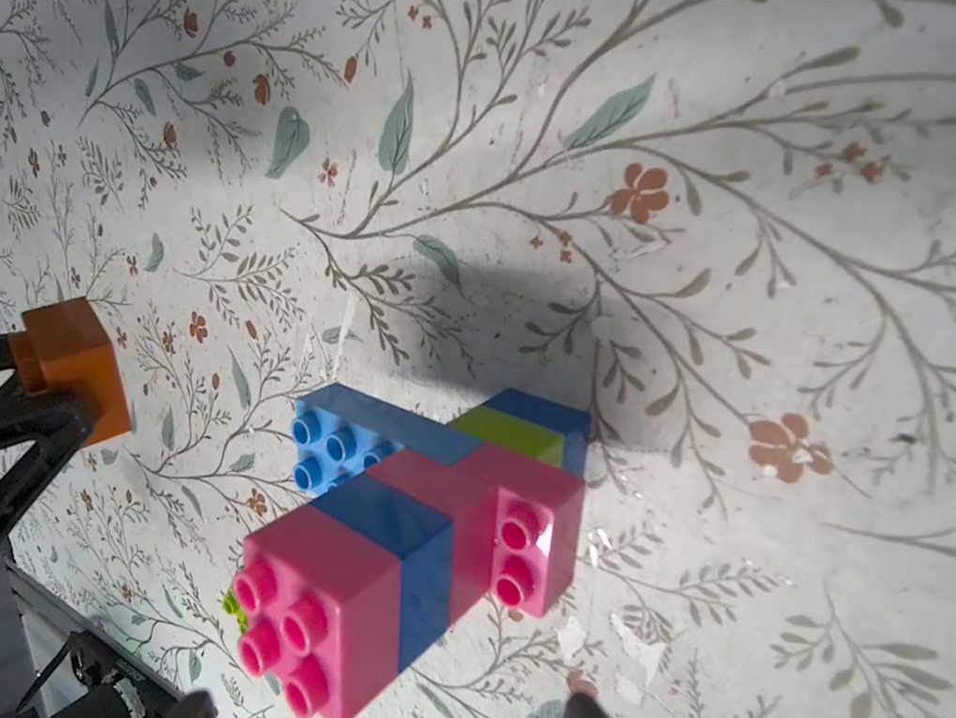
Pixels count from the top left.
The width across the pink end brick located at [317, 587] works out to 3.4 cm.
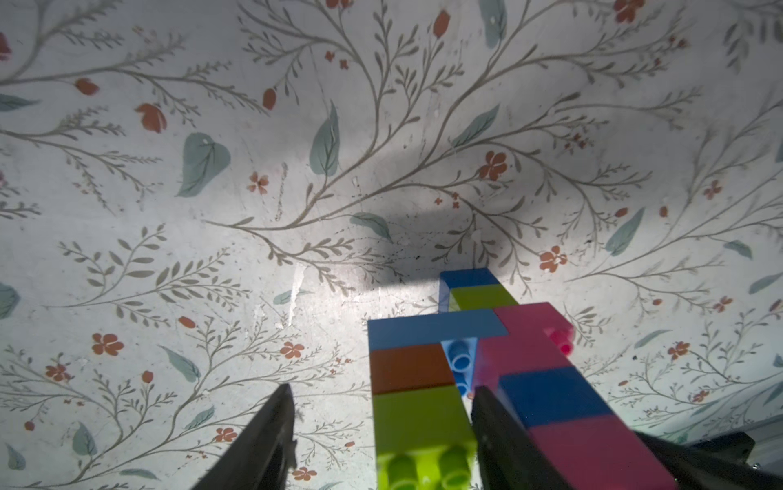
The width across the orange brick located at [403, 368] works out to 1.6 cm.
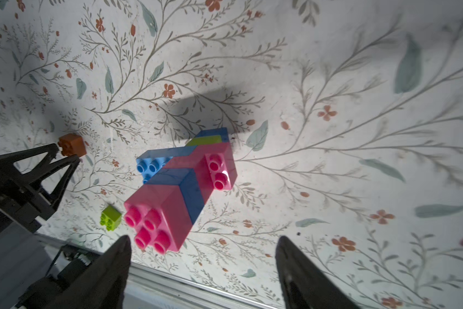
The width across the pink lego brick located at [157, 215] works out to 3.3 cm.
